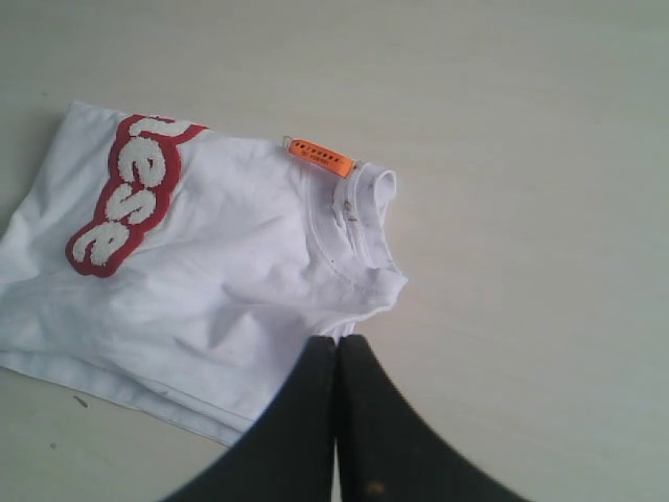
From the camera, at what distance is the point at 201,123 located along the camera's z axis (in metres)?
0.476

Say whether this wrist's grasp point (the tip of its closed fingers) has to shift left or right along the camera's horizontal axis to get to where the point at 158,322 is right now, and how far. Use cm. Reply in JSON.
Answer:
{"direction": "left", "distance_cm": 12.1}

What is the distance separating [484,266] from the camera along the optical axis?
0.376 metres

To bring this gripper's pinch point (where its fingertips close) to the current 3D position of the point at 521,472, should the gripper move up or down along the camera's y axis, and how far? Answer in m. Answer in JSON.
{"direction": "down", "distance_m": 0.111}

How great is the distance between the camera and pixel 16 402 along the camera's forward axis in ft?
1.256

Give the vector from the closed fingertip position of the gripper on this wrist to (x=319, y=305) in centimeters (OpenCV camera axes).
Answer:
(-1.1, 1.7, 23.6)

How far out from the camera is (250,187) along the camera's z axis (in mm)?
399

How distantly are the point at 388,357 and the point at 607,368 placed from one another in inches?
5.51

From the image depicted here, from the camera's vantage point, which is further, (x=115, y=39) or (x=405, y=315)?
(x=115, y=39)

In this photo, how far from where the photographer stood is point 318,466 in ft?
0.222

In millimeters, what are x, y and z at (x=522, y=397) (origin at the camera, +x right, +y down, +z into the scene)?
(121, 106, 332)

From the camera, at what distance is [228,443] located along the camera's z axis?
342mm

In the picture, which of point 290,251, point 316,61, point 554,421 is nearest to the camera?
point 554,421

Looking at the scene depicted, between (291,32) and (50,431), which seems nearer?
(50,431)

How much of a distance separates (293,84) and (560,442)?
36.0cm

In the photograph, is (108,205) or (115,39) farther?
(115,39)

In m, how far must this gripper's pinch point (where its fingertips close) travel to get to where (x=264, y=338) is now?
0.229

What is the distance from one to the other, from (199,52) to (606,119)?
379 millimetres

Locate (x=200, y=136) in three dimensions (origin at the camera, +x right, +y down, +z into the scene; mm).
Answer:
(-106, -77, 412)

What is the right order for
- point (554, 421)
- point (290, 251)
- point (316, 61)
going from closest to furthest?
point (554, 421) < point (290, 251) < point (316, 61)

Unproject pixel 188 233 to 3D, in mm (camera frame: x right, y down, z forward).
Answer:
(-108, 1, 388)

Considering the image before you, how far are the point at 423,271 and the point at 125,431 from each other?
0.781 ft

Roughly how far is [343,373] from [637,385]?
0.306 metres

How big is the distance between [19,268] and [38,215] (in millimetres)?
45

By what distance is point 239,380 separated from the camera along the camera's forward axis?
33.9 cm

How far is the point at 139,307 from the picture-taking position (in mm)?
355

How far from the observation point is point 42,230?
422mm
